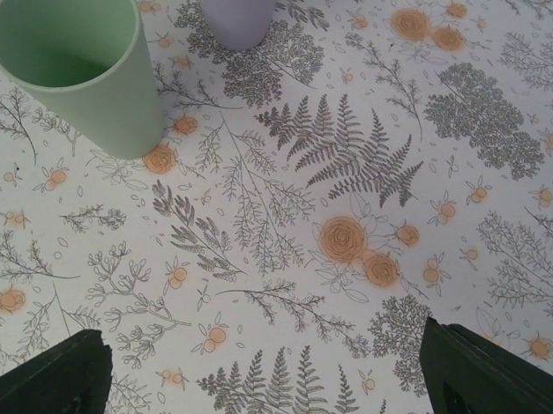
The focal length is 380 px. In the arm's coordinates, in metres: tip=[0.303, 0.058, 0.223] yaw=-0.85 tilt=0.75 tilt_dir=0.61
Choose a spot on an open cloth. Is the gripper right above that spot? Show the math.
Open cloth: at (456, 176)
Spot straight below the gripper: (252, 336)
Error right in the image ≈ 0.184 m
Error up in the image ≈ 0.138 m
Image right, in the arm's axes = (cos(yaw), sin(yaw)) = (cos(-0.85), sin(-0.85)) = (0.660, -0.751)
Image up, in the arm's axes = (-sin(yaw), cos(yaw)) = (0.751, 0.660)
Move = error right × image right + error up × image up = 0.184 × (0.660, -0.751) + 0.138 × (0.751, 0.660) = (0.225, -0.047) m
New position = tip + move = (0.303, 0.058) + (0.225, -0.047) = (0.528, 0.011) m
Length of the move = √(0.225² + (-0.047)²) = 0.230 m
Lined up (within 0.02 m)? 0.230 ≥ 0.02, so no
